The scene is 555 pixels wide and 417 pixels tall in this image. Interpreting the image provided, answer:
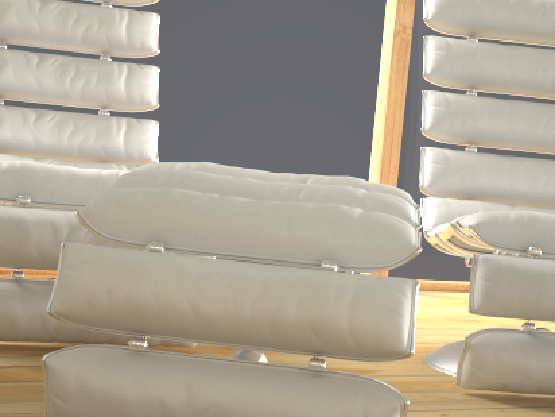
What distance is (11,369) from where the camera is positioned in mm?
2356

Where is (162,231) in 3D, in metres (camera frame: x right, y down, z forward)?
(-0.19, 0.04, 1.95)

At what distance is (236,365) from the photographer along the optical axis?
1.87 meters

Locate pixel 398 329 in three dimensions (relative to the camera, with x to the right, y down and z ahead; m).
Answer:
(0.18, 0.18, 1.80)

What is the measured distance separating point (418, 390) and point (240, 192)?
2.29ft

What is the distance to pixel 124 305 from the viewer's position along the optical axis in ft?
6.01

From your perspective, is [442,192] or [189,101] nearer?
[442,192]

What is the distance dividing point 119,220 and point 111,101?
4.31ft

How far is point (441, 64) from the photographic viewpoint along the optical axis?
3154mm

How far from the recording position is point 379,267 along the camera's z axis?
1.92 meters

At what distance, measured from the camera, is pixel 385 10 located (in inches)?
168

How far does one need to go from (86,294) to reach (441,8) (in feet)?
5.55

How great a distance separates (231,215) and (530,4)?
160 centimetres

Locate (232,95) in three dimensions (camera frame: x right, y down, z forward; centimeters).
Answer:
(-15, -38, 399)

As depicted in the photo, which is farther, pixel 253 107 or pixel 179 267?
pixel 253 107

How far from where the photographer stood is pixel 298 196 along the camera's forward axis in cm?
210

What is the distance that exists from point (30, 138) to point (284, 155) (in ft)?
4.02

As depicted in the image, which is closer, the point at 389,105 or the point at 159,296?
the point at 159,296

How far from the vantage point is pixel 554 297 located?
8.06 feet

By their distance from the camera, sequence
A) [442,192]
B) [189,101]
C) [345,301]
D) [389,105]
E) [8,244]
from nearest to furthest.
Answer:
[345,301]
[8,244]
[442,192]
[189,101]
[389,105]

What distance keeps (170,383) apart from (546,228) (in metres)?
1.06

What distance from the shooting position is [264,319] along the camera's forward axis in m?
1.81

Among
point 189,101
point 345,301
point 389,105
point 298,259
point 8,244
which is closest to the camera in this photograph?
point 345,301
